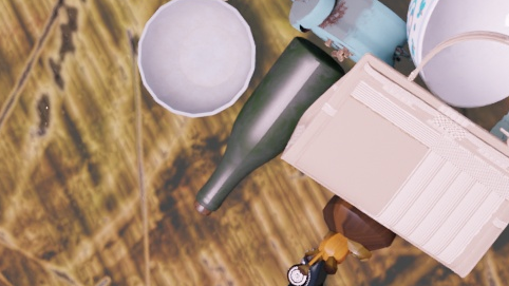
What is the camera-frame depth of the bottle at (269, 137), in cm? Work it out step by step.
Edges: (322, 50), (197, 210)
True span parallel to the image plane ≈ 17.5 cm
Span in pixels = √((322 − 197)² + (210 − 50)²) = 203 px
Focal length ≈ 970 px
Distance = focal length × true span ÷ span in pixels = 970 × 17.5 ÷ 203 = 83.6 cm
